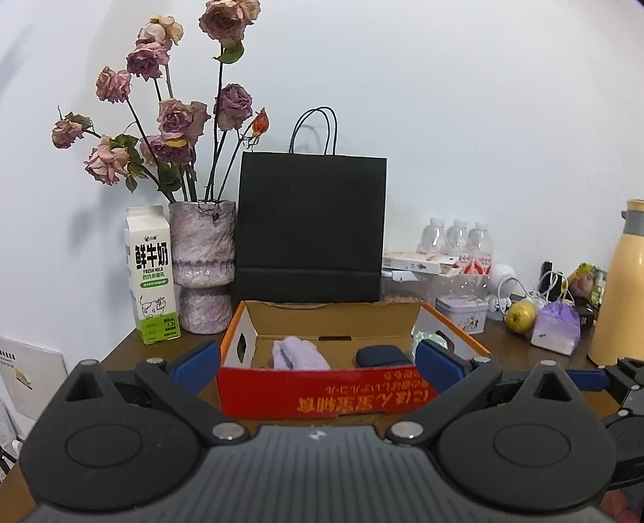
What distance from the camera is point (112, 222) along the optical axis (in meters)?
0.569

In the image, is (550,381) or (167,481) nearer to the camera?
(167,481)

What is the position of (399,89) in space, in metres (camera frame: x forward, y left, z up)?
(0.592, -0.175, 0.386)

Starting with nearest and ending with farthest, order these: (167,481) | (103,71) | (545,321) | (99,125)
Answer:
1. (167,481)
2. (103,71)
3. (545,321)
4. (99,125)

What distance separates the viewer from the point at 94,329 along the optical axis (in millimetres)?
603

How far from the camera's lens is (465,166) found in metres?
0.642

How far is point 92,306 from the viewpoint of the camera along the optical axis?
0.593 meters

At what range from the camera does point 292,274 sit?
20.59 inches

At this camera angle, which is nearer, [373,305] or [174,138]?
[174,138]

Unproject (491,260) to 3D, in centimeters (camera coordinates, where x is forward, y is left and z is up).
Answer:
(63.8, -39.6, 0.5)

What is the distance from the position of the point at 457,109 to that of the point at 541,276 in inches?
20.61

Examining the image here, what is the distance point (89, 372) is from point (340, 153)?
1.988 ft

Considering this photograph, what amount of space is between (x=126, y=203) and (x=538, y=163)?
1.051 metres

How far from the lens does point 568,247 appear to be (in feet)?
2.375

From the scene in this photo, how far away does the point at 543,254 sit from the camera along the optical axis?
0.714 m

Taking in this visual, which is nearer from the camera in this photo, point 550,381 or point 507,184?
point 550,381

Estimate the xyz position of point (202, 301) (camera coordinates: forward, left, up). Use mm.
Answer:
(514, 214, -72)

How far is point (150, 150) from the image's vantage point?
43.6 centimetres

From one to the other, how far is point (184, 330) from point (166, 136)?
1.156ft

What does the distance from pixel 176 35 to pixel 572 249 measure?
1.142 m

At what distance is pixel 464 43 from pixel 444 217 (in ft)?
1.574

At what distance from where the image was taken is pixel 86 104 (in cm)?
50.2

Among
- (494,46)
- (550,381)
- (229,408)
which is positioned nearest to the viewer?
(550,381)
